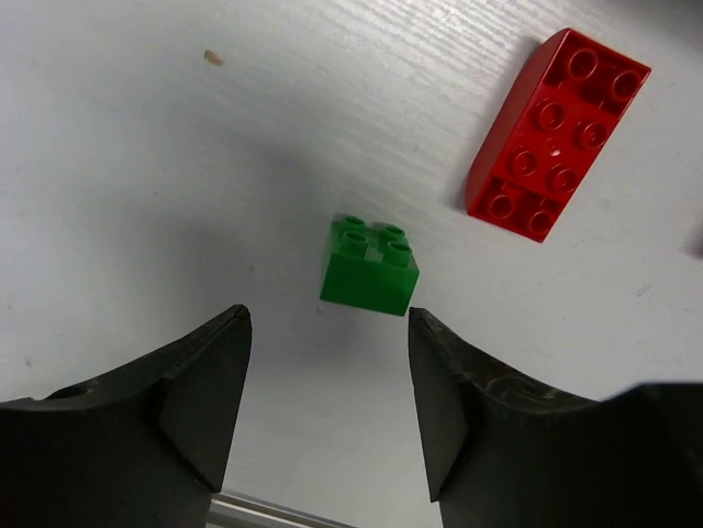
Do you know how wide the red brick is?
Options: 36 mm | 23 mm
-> 36 mm
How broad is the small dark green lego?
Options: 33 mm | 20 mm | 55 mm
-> 33 mm
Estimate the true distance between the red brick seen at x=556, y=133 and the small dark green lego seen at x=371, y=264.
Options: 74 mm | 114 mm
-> 74 mm
